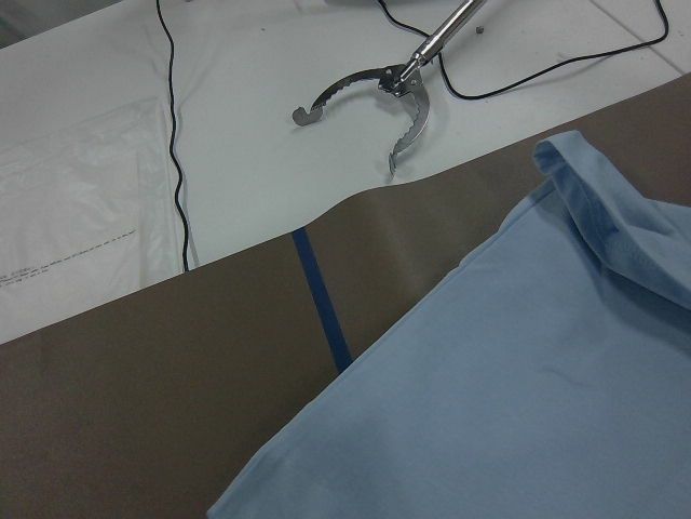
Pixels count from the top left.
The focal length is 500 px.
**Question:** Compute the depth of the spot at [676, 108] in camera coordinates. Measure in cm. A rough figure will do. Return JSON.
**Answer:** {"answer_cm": 34}

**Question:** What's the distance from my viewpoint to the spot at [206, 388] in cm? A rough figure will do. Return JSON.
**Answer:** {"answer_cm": 30}

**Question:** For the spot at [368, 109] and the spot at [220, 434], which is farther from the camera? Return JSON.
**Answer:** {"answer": "spot at [368, 109]"}

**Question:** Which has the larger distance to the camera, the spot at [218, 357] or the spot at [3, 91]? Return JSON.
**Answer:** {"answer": "spot at [3, 91]"}

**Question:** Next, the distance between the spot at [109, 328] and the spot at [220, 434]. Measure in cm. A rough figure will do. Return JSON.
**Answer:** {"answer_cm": 12}

